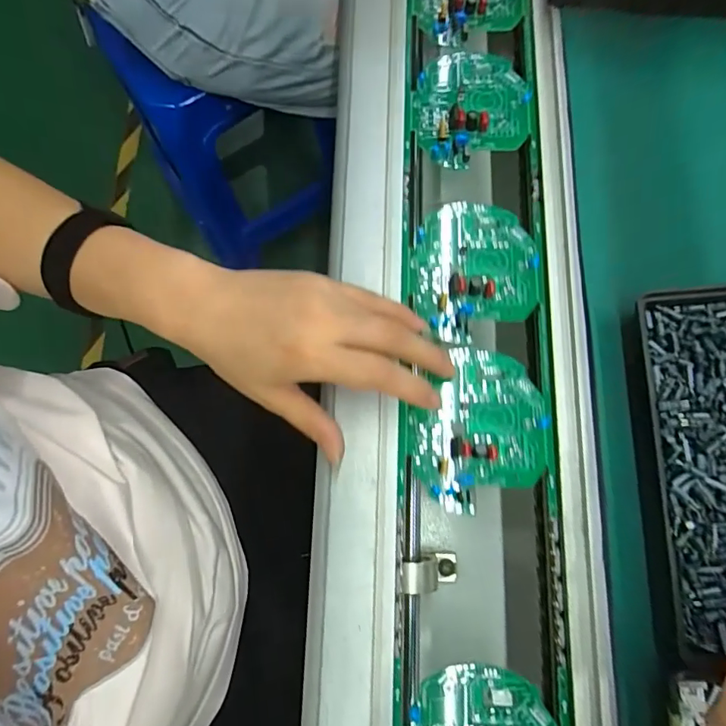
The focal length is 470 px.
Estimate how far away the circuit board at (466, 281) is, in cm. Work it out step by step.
Opposite edges: (461, 201), (461, 339)
Real size ~ 9.3 cm
Size in the image = 339 - 201 = 138 px
Distance = focal length * real size / size in the image = 470 * 9.3 / 138 = 31.7 cm
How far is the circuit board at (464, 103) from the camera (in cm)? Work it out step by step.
Opposite edges: (411, 109), (530, 109)
Real size ~ 8.7 cm
Size in the image = 530 - 411 = 119 px
Distance = focal length * real size / size in the image = 470 * 8.7 / 119 = 34.4 cm
